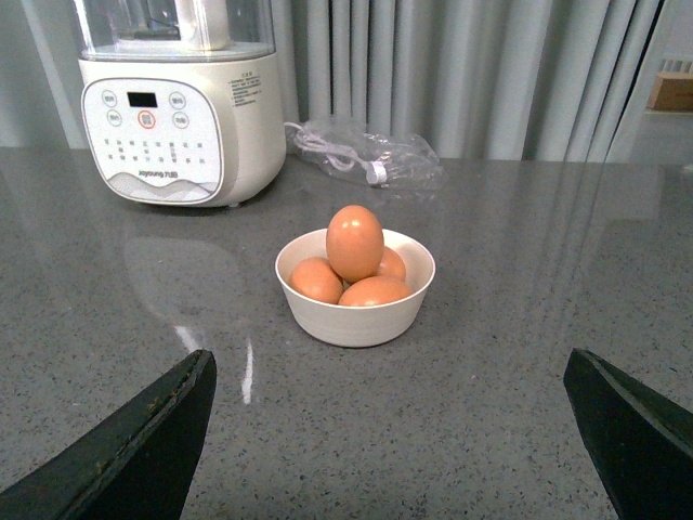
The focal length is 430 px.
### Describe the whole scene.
A bowl of brown eggs sits on a speckled grey surface, with two dark gripper fingers reaching in from the lower corners. Behind it are a white kitchen appliance with a clear top and a clear plastic bag with a white cord. A pale curtain hangs in the background.

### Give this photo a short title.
Brown Eggs on a Grey Countertop

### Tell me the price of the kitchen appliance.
I can't tell the appliance's price from the photo.

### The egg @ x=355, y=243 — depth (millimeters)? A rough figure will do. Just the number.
305

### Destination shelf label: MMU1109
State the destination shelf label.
MMU1109

